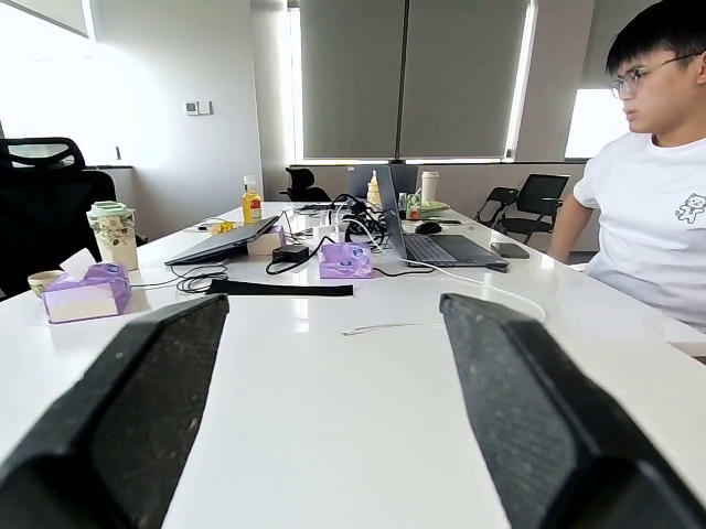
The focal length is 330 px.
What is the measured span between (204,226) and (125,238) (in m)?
0.51

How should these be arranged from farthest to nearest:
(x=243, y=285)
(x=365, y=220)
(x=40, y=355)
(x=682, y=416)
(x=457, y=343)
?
(x=365, y=220)
(x=243, y=285)
(x=40, y=355)
(x=682, y=416)
(x=457, y=343)

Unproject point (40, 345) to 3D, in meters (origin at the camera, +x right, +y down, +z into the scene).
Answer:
(-0.414, 0.084, 0.457)

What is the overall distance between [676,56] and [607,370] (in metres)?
0.60

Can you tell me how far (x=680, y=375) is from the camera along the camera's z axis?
391 millimetres

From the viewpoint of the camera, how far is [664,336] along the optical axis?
47.7 cm

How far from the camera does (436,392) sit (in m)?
0.37

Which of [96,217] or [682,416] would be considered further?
[96,217]

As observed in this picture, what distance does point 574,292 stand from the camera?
0.65 meters

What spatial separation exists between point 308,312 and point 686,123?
81.0 centimetres

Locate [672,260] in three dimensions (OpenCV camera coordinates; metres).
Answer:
(0.707, -0.050, 0.715)

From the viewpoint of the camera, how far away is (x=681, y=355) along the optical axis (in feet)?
1.40

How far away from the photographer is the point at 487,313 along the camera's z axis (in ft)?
0.25

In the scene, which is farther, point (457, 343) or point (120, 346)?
point (457, 343)

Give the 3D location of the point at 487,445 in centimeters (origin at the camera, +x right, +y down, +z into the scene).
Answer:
(3.2, 3.6, 7.4)

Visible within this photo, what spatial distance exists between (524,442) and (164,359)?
7.2 cm

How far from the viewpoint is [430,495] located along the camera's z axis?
10.03 inches

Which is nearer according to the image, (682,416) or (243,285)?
(682,416)

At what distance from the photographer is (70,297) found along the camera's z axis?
0.52m

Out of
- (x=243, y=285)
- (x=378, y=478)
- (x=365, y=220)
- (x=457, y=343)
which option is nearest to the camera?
(x=457, y=343)

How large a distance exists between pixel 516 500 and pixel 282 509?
0.759ft

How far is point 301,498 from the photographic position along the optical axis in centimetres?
25.3

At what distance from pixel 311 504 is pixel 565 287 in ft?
2.15
